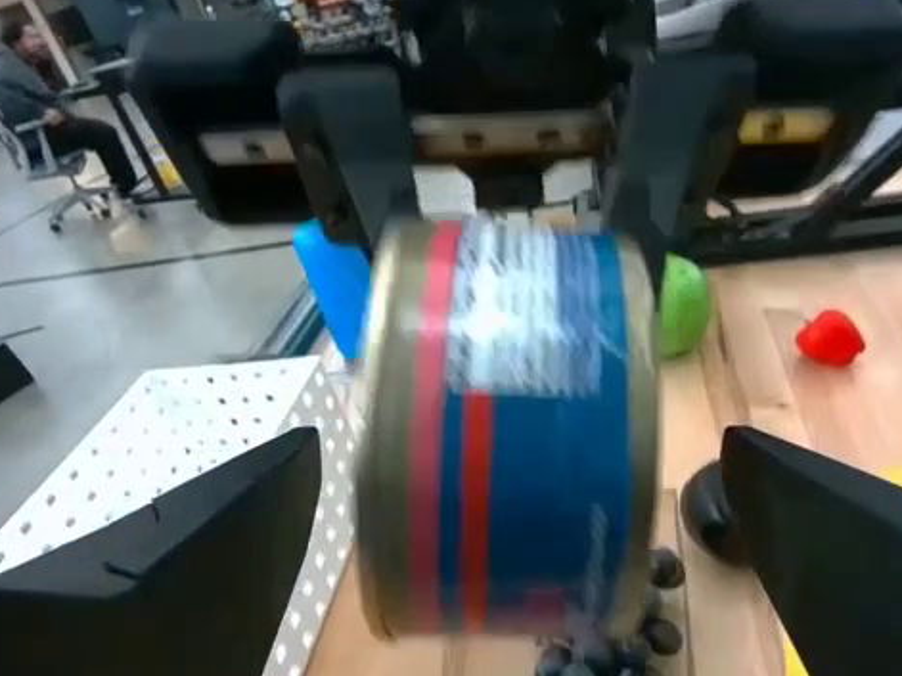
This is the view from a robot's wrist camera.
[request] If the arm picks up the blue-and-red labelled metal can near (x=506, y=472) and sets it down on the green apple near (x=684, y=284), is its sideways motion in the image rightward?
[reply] yes
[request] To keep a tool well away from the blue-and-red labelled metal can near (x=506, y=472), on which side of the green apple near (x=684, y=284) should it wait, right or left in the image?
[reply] right
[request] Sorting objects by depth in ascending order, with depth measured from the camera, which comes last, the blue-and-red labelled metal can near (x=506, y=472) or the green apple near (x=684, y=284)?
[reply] the green apple
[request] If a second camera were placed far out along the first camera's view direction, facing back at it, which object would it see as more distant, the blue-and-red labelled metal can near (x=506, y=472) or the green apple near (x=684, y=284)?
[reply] the blue-and-red labelled metal can
